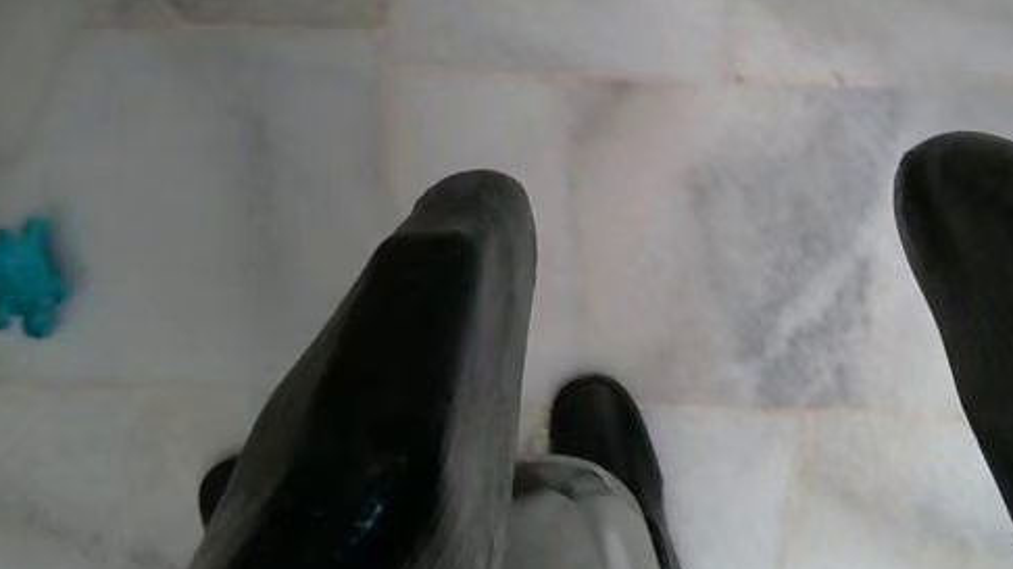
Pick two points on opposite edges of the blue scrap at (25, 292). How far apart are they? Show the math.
Actual size: about 9.3 cm
Endpoints: (3, 228), (42, 338)
Apparent size = sqrt((42 - 3)^2 + (338 - 228)^2) = 117 px
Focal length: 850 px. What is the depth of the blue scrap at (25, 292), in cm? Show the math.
Distance = focal length * actual size / apparent size = 850 * 9.3 / 117 = 67.6 cm
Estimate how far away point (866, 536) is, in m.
0.62
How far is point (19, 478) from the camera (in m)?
0.65
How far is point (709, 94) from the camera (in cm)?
66.3
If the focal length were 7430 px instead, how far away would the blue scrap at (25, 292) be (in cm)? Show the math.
Distance = focal length * actual size / apparent size = 7430 * 9.3 / 117 = 590.6 cm
